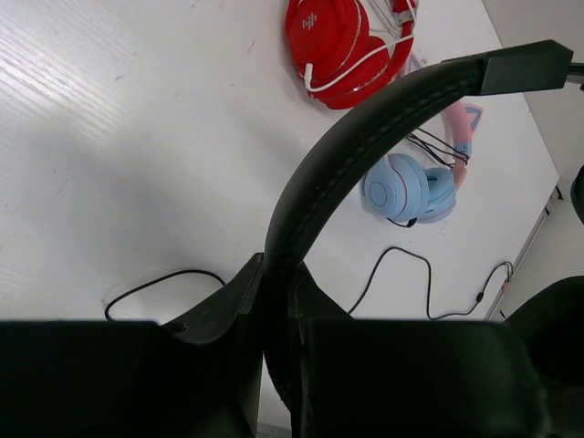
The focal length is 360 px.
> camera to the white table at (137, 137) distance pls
33.0 centimeters
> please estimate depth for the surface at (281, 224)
10.6 centimeters
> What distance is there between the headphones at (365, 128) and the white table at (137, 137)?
29.1 centimeters
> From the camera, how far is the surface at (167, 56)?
32.6 centimeters
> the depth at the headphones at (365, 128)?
9.5 centimeters
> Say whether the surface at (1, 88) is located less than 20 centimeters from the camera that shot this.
no
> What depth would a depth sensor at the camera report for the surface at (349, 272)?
51.8 centimeters
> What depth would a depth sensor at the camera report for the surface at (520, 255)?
81.5 centimeters
